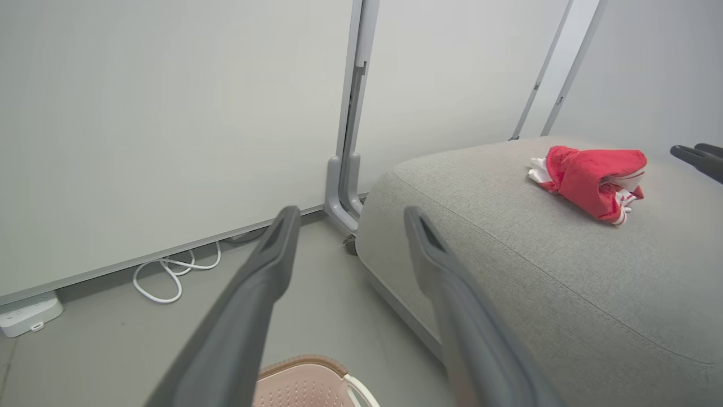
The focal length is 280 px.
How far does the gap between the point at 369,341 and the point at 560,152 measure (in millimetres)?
532

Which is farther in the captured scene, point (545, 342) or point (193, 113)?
point (193, 113)

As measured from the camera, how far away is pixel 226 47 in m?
0.52

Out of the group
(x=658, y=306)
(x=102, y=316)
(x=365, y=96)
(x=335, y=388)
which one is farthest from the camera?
(x=365, y=96)

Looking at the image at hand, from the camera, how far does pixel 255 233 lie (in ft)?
2.72

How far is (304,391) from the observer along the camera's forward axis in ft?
1.33

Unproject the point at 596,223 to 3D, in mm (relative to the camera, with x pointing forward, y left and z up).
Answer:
(411, -355, -43)

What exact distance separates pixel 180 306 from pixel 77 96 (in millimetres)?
445

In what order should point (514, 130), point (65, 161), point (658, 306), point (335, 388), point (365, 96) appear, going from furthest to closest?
point (514, 130) → point (365, 96) → point (65, 161) → point (335, 388) → point (658, 306)

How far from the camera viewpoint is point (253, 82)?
576 mm

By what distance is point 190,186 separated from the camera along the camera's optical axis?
1.951ft

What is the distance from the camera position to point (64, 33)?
0.37 m

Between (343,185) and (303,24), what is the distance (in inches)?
18.53

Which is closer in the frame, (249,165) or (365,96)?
(249,165)

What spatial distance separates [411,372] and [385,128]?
2.180ft

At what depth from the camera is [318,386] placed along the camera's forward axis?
40.2cm

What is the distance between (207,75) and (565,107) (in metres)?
1.45

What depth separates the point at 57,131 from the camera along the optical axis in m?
0.42

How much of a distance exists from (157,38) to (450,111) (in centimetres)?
90.8

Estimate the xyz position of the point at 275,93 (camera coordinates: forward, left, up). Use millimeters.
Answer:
(617, 196, 228)

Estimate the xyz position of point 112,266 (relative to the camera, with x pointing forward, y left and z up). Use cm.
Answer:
(56.5, 53.5, -15.3)

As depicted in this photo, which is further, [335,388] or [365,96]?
[365,96]

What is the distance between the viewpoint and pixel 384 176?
1.905ft
